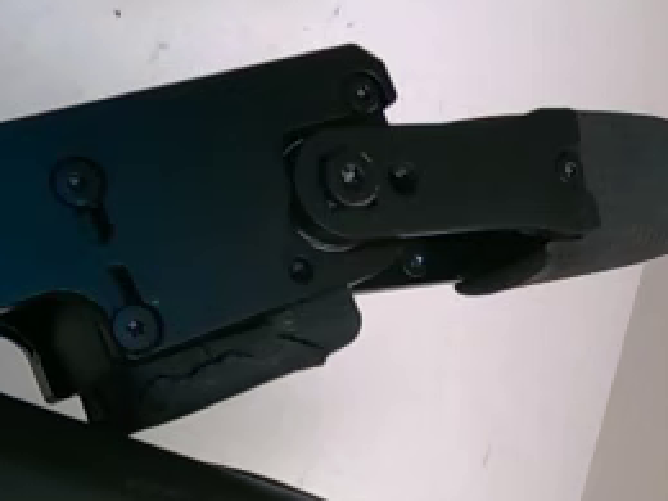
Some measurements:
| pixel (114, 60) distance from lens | 239 mm |
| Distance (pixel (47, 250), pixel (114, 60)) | 166 mm |
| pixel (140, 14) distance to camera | 244 mm |
